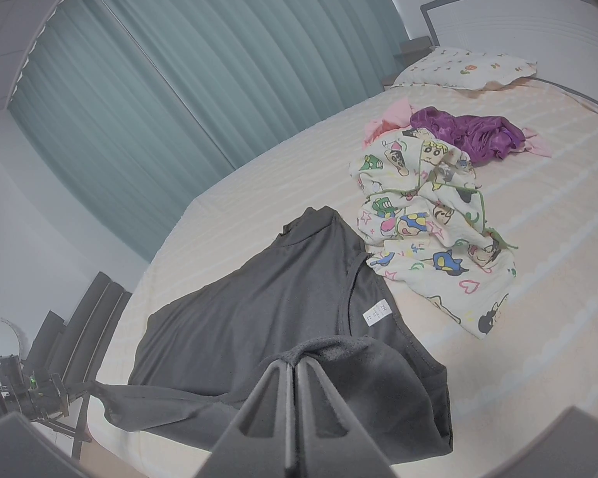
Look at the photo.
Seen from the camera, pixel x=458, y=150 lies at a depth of 0.210 metres.
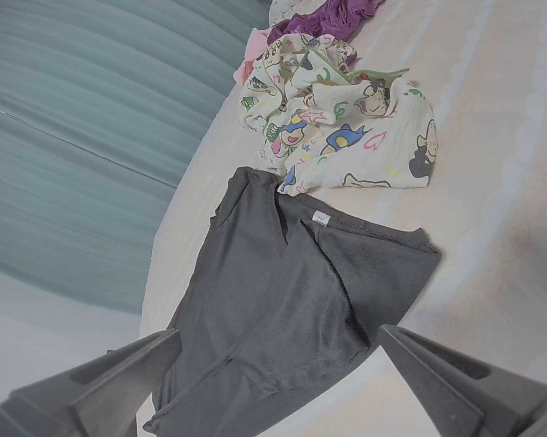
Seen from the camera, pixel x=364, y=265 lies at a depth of 0.148 metres.
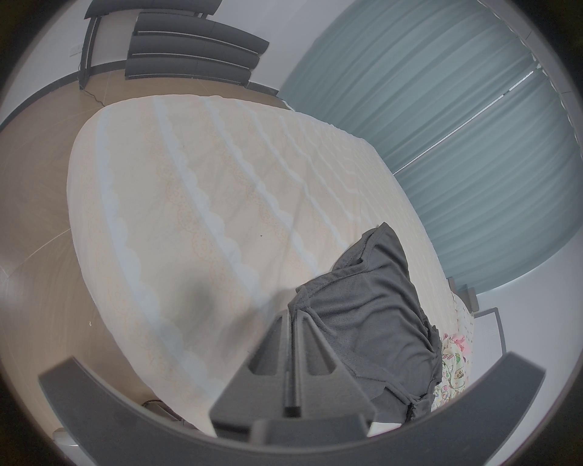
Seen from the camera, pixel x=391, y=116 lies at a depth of 1.068 metres.
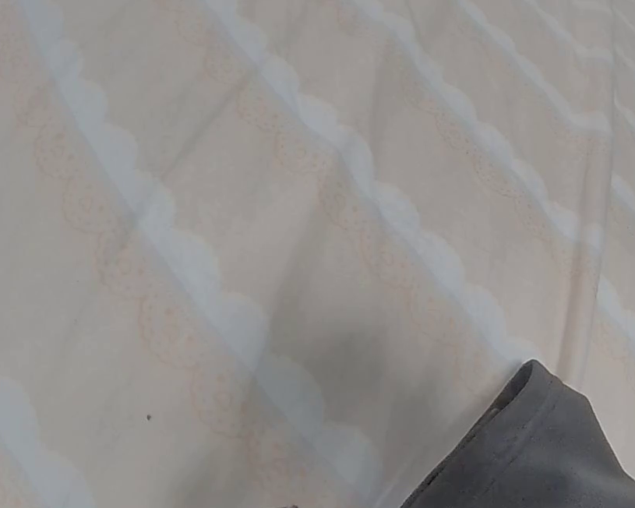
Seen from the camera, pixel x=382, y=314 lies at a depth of 0.148 metres.
